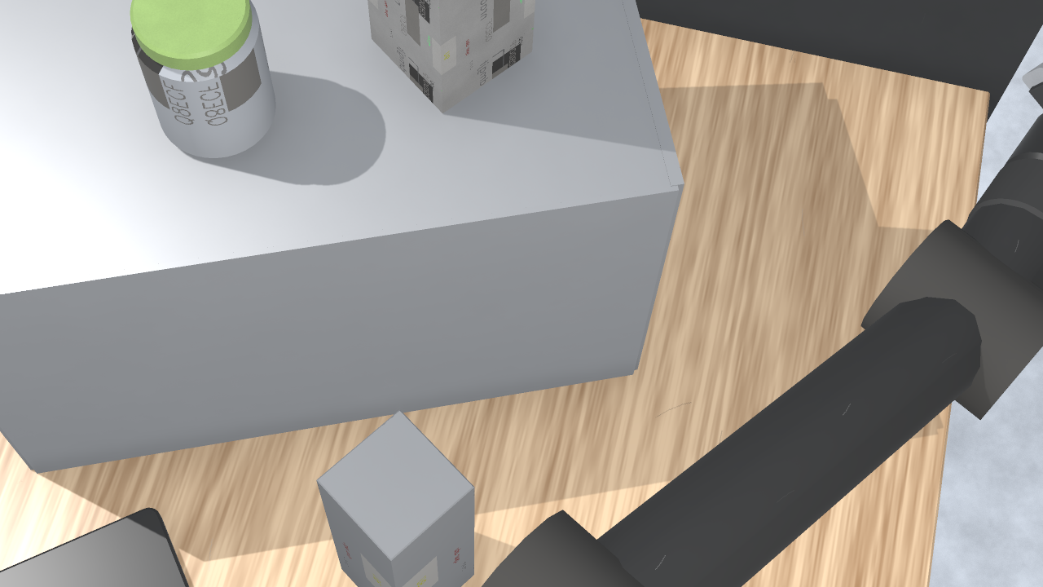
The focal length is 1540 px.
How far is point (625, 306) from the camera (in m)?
1.069
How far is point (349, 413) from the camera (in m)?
1.152
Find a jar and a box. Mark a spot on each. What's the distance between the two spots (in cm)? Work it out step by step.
Jar: at (205, 72), depth ≈ 84.6 cm
Box: at (400, 511), depth ≈ 92.7 cm
Gap in the image plane ≈ 27.1 cm
Depth gap = 92.7 - 84.6 = 8.1 cm
Distance = √(gap in the image plane² + depth gap²) = √(27.1² + 8.1²) = 28.3 cm
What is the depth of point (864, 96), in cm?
130.6
